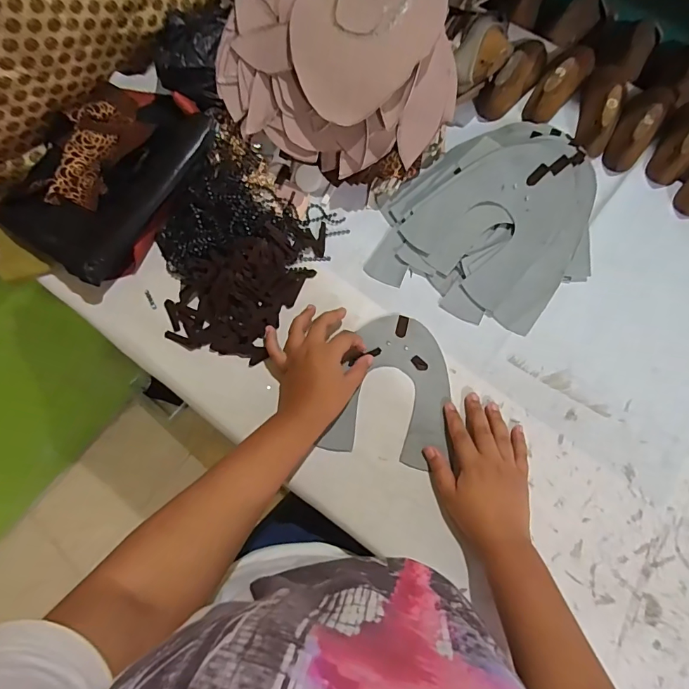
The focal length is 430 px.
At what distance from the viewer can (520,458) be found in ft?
1.456

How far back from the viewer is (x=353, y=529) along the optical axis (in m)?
0.442

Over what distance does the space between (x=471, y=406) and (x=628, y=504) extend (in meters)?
0.187

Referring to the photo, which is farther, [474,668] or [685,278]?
[685,278]

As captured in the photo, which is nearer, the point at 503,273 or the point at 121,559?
the point at 121,559

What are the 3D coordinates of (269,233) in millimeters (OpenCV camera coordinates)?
(-89, -133, 514)

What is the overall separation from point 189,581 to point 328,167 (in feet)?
1.471

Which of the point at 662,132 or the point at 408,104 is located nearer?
the point at 408,104

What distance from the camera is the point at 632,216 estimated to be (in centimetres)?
52.7

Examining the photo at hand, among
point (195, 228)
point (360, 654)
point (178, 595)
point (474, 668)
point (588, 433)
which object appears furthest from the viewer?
point (195, 228)

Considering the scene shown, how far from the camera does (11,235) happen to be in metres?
0.539

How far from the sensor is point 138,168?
0.523m

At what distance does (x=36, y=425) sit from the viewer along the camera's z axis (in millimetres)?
1038

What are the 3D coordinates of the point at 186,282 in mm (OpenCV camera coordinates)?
(-189, -74, 514)

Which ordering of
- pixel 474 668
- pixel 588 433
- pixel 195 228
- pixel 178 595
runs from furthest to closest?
pixel 195 228 > pixel 588 433 > pixel 178 595 > pixel 474 668

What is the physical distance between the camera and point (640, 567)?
42.8 centimetres

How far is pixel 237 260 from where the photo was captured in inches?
19.46

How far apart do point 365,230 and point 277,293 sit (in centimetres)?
13.8

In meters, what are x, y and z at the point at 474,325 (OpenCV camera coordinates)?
(0.152, -0.023, 0.503)

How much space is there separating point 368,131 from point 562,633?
1.648 feet

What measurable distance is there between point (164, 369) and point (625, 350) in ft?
1.718

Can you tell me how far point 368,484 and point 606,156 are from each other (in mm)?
507

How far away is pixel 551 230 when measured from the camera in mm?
497
